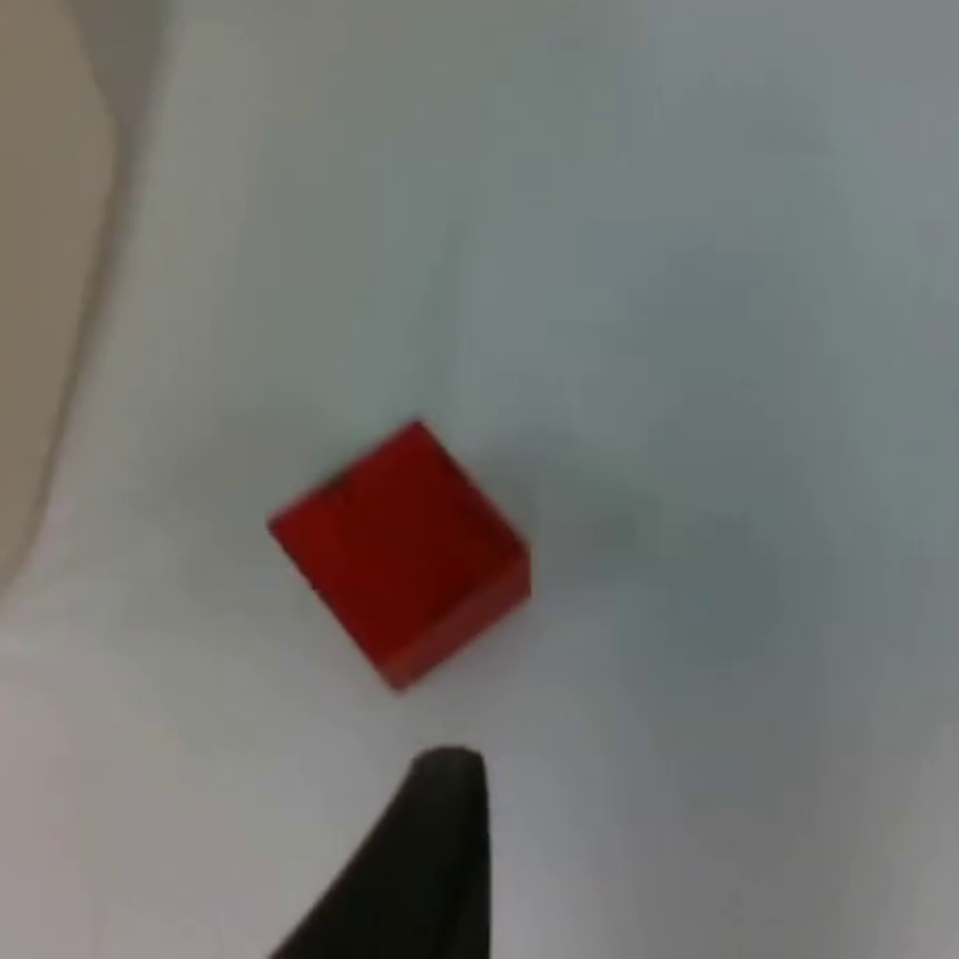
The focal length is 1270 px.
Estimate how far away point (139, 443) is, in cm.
38.8
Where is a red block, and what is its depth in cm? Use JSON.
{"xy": [401, 555], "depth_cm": 32.3}
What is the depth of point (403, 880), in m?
0.09
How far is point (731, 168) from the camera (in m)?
0.43
